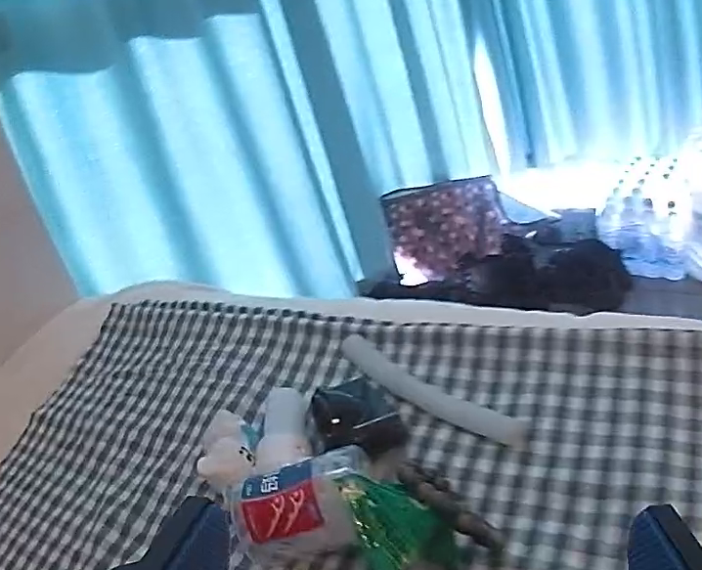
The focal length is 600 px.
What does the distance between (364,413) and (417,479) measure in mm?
80

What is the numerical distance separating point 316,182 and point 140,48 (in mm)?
500

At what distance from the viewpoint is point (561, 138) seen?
1.984 meters

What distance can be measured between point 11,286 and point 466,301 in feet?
3.458

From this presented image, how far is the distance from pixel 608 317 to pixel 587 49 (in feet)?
5.420

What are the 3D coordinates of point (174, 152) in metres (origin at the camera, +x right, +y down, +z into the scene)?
(-0.312, -0.235, 1.017)

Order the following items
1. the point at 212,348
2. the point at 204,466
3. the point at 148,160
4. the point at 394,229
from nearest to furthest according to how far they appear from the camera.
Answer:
the point at 204,466 < the point at 212,348 < the point at 148,160 < the point at 394,229

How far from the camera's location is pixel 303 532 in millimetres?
333

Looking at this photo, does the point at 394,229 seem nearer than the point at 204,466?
No

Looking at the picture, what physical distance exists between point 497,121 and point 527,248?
689 millimetres

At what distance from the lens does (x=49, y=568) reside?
42.1 cm

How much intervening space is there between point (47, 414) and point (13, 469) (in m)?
0.076

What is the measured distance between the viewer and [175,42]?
38.34 inches

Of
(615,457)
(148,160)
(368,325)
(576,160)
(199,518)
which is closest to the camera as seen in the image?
(199,518)

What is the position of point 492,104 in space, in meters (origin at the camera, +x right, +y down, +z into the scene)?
(0.472, -0.633, 1.989)

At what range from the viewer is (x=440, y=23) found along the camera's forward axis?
5.678 feet

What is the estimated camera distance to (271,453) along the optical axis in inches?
16.11

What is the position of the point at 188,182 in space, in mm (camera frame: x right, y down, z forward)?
(-292, -185, 1046)

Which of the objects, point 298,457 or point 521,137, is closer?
point 298,457

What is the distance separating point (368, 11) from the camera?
4.937 feet

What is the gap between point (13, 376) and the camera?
2.210ft

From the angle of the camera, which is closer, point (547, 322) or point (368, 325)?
point (547, 322)

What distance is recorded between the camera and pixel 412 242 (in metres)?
1.667
